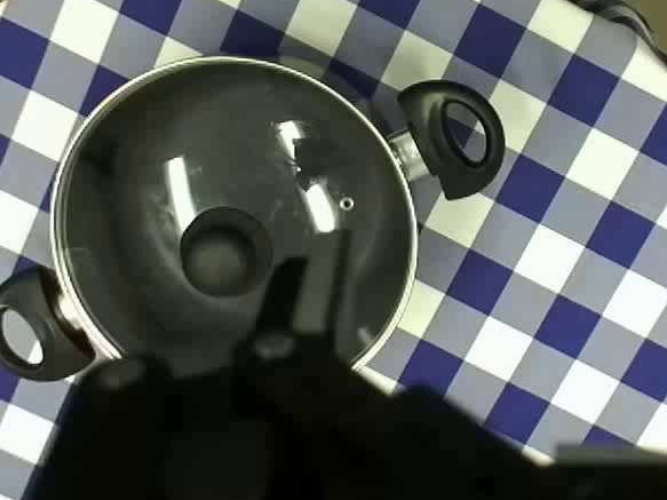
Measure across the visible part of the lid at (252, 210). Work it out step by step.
Physical span ~ 23.9 cm
Endpoints: (53, 227), (408, 197)
Apparent span = sqrt((408 - 53)**2 + (227 - 197)**2) = 356 px
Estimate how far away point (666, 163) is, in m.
0.647
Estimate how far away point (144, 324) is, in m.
0.609
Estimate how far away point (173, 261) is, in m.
0.647
